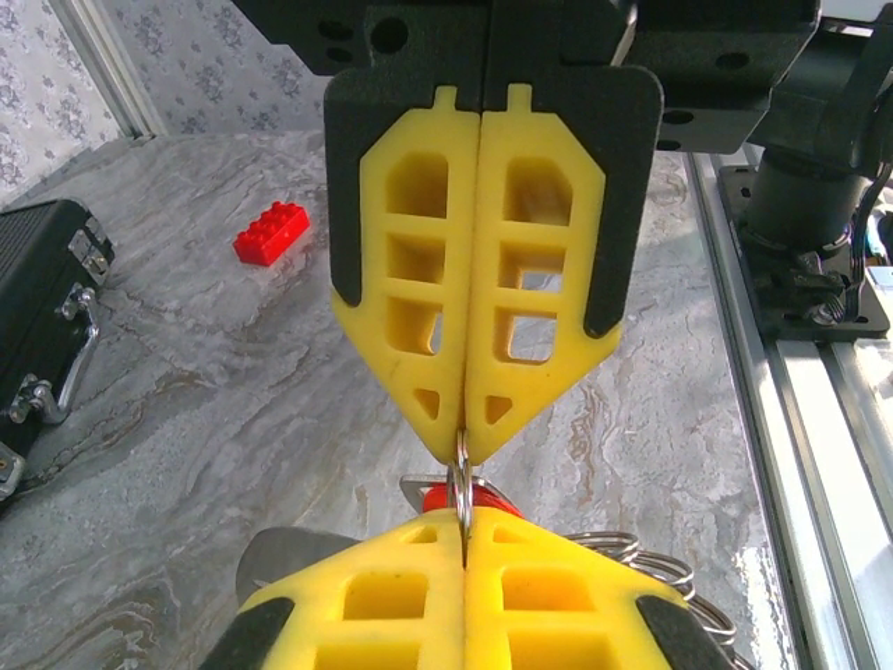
Sweeping left in the camera image, does the gripper travel away from or toward the red block near (258, 244)?
toward

If something struck the black case near (57, 254) on its left as seen in the photo, would the black case near (57, 254) move toward the edge or the middle of the frame?
the middle

Does the left half of the photo contain more or less of the black case near (57, 254) than the right half?
more

To bring the red block near (258, 244) to the middle of the view, should the image content be dragged left or right?
right

